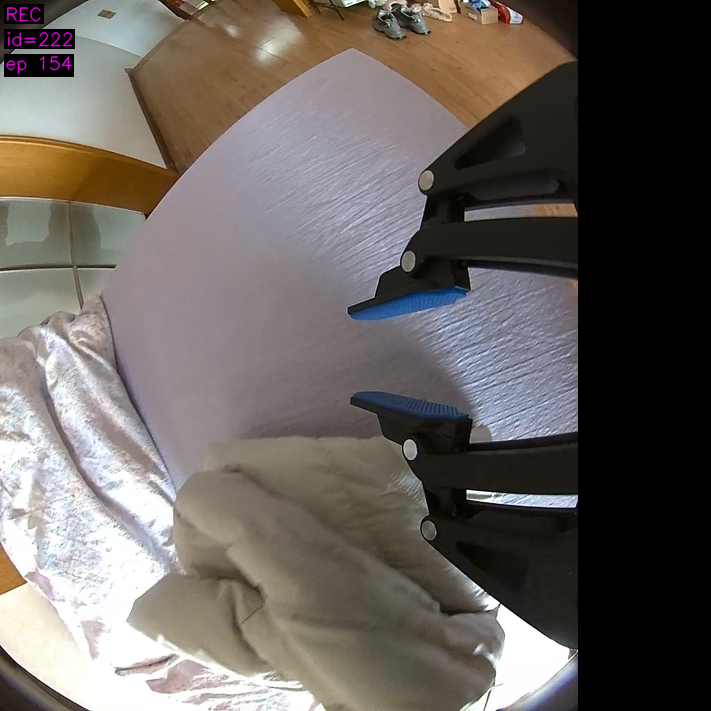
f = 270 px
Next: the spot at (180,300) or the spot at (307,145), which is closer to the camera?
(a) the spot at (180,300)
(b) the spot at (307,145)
(b) the spot at (307,145)
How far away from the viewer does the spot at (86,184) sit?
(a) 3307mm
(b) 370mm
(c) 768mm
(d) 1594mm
(c) 768mm
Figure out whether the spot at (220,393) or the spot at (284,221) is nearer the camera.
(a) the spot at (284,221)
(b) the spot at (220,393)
(a) the spot at (284,221)
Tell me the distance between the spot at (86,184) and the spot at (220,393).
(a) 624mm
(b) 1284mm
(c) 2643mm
(b) 1284mm
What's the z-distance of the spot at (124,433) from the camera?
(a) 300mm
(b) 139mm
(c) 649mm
(a) 300mm
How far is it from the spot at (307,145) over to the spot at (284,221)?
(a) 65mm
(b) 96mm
(a) 65mm
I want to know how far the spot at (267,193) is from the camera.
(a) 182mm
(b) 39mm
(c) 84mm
(a) 182mm
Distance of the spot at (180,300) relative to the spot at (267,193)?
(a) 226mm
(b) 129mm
(b) 129mm
